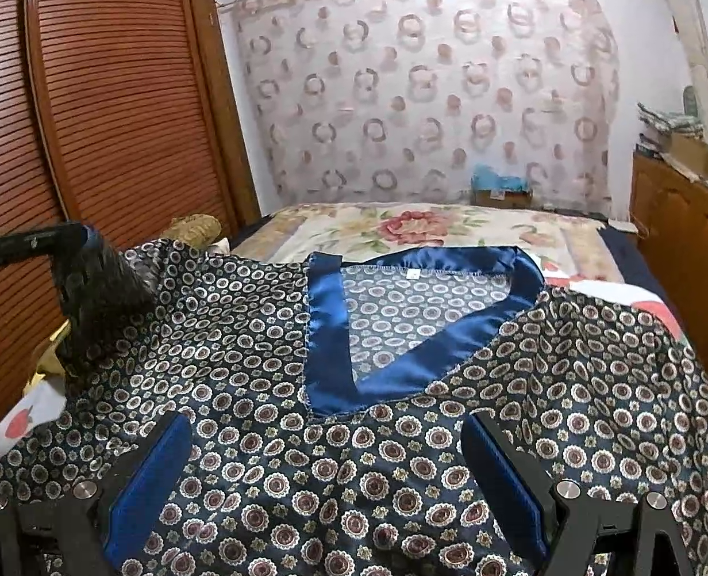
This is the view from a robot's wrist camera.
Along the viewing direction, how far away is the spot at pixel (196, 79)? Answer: roughly 1.10m
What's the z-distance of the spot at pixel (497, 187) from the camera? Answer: roughly 1.73m
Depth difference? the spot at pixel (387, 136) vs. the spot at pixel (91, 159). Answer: roughly 1.26m
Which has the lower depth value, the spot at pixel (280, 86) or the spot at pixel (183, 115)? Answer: the spot at pixel (183, 115)
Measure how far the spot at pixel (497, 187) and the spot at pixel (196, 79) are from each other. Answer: roughly 1.53m
